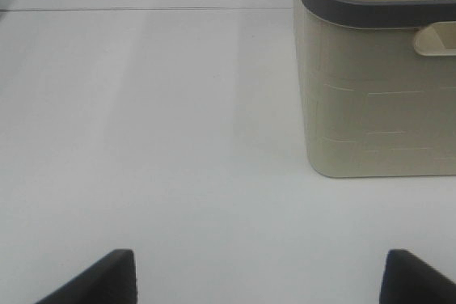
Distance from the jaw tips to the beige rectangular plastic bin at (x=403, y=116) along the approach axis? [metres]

0.222 m.

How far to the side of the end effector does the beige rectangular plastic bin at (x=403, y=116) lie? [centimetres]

12.3 cm right.

